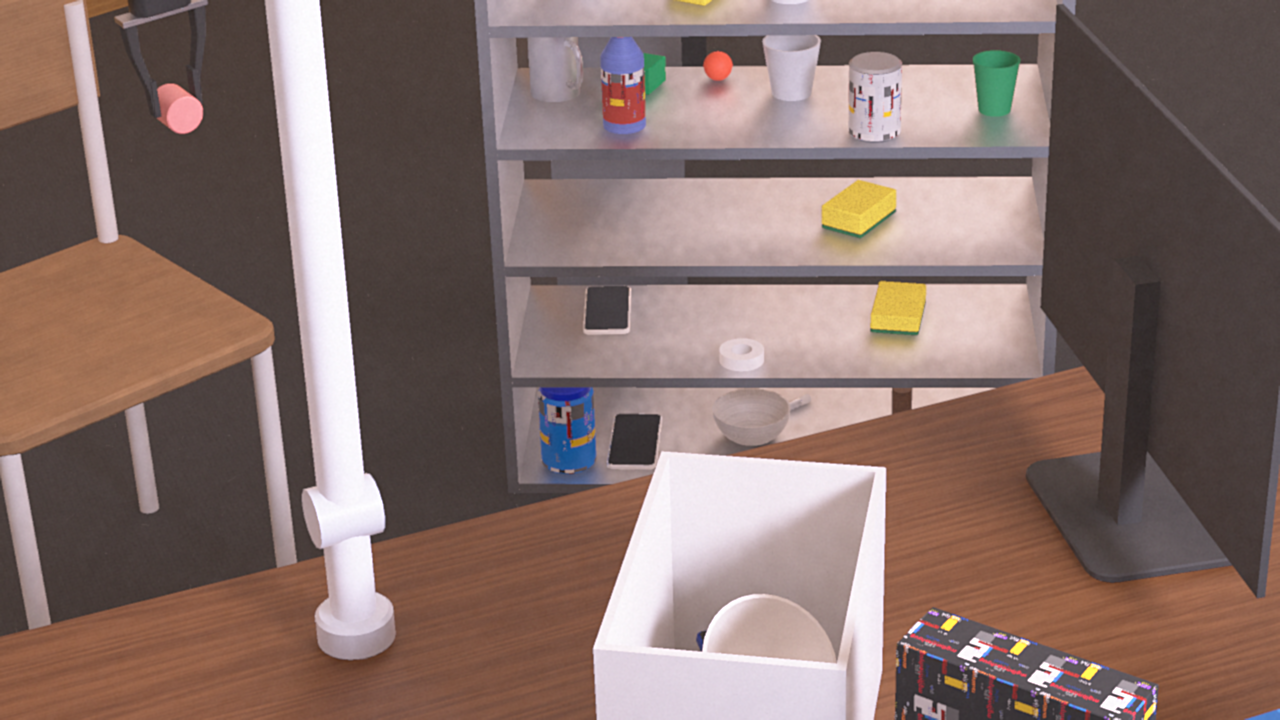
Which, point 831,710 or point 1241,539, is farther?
point 1241,539

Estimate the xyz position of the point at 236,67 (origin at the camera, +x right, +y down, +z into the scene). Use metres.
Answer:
(-0.860, -0.624, 5.323)

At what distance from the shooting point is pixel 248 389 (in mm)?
4115

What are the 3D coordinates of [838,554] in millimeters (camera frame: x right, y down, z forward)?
(178, 174, 2236)

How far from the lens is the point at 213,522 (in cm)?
376.6

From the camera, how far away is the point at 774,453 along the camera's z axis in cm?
263.7

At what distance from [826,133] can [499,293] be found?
530 millimetres

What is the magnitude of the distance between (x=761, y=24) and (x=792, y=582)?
1.329 meters

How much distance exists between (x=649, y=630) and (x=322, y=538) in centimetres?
31.9

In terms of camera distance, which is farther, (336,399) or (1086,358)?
(1086,358)

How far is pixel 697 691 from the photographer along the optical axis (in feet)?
6.473

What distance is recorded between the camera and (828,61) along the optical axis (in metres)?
5.248

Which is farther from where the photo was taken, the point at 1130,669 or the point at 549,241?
the point at 549,241

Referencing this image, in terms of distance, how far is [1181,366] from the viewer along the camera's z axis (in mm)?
2330

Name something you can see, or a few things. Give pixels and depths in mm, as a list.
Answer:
- monitor [1158, 331]: 2376 mm

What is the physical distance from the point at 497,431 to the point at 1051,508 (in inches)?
62.89

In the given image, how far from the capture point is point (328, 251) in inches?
84.28

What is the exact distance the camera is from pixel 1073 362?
13.472ft
